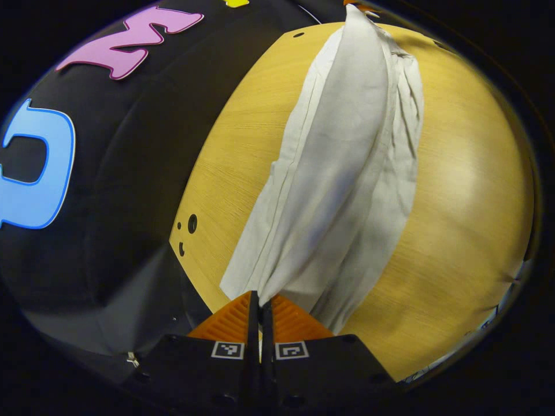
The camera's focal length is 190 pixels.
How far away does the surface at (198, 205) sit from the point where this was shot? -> 44.7 cm
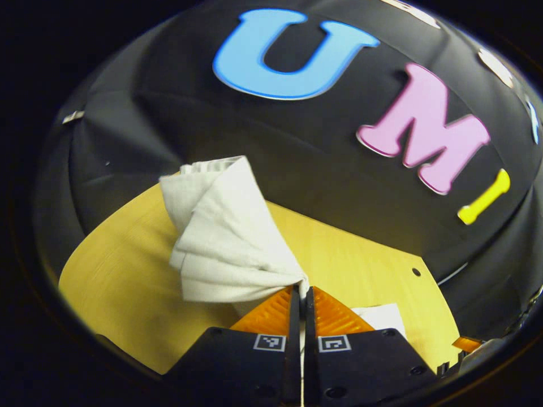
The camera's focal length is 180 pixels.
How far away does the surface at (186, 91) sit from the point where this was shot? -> 36.2 cm
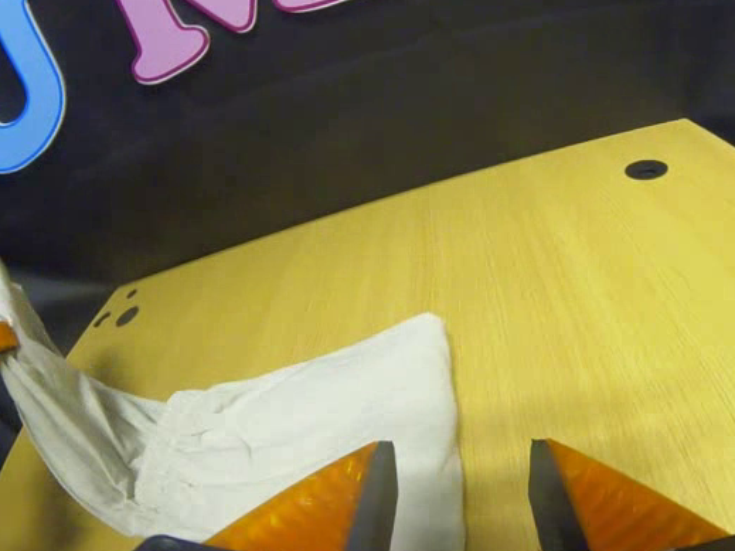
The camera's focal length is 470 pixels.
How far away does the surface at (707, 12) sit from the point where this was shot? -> 39.3 cm
